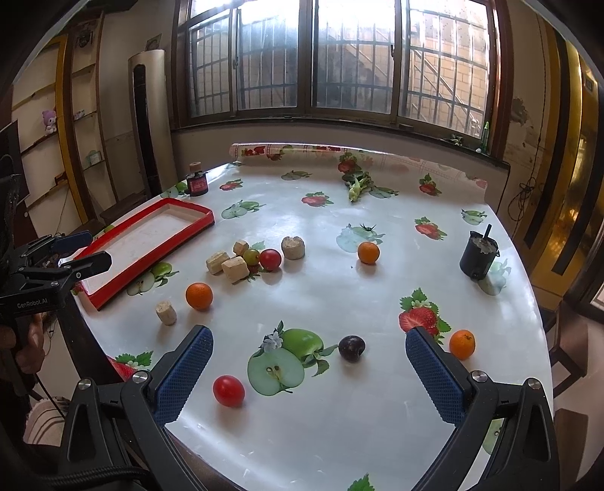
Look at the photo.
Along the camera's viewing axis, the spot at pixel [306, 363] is 22.8cm out.
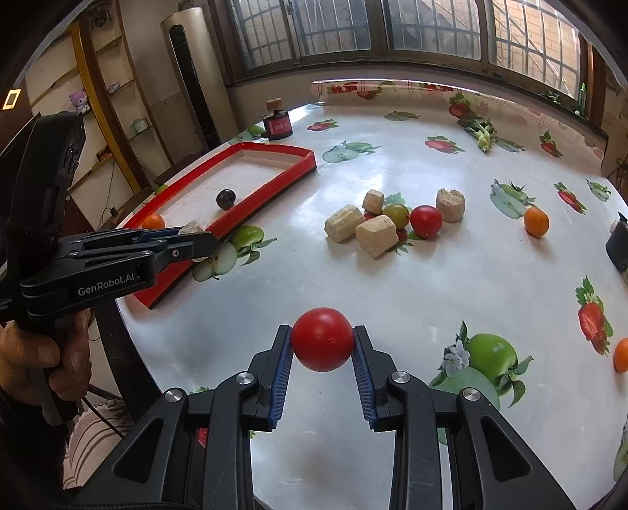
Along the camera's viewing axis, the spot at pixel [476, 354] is 14.4cm out.
